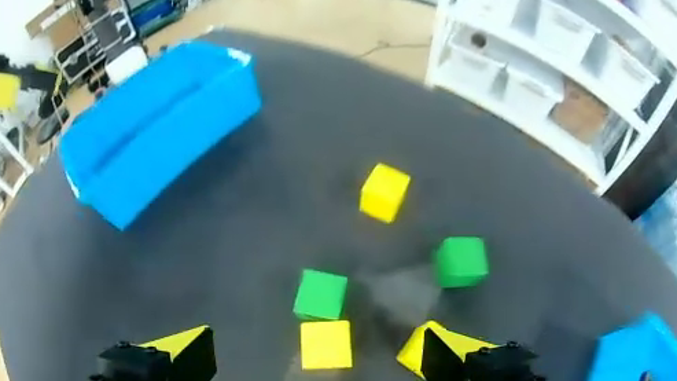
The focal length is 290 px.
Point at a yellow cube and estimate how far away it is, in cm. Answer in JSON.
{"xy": [327, 344], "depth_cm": 16.7}
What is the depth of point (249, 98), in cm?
29.1
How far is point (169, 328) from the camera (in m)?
0.20
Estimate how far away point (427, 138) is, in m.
0.28
